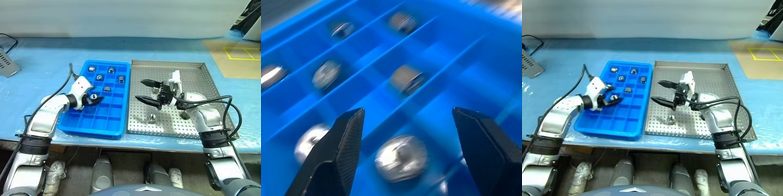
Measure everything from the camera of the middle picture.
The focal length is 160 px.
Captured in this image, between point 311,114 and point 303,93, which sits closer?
point 311,114

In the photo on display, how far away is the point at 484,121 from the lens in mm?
74

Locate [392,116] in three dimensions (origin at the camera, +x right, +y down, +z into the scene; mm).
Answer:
(0, 14, 129)

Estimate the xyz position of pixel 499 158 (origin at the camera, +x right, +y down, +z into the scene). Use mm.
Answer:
(41, 22, 61)

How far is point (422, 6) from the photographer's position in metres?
0.185

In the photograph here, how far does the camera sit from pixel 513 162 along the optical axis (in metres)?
0.057

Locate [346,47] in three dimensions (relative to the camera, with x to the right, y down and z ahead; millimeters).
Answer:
(-54, -61, 188)

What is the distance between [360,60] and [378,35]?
1.57 inches

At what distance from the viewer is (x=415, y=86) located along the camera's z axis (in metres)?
0.145

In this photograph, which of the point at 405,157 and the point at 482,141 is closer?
the point at 482,141

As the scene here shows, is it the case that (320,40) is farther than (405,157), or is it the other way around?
(320,40)

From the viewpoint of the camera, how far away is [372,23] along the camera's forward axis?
193 mm

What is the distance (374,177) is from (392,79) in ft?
0.278

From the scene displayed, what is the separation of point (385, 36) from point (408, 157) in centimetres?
14.4

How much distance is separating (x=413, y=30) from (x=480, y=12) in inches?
3.05

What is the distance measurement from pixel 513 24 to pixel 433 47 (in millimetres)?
80

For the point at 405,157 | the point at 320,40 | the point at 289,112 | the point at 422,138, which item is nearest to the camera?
the point at 405,157

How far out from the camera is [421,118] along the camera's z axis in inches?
5.83

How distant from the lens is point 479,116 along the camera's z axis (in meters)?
0.079

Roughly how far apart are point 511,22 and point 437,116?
0.319ft

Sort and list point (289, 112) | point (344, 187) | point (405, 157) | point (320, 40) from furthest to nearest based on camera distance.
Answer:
point (320, 40)
point (289, 112)
point (405, 157)
point (344, 187)

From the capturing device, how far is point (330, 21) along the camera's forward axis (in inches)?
8.29

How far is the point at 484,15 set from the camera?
137mm
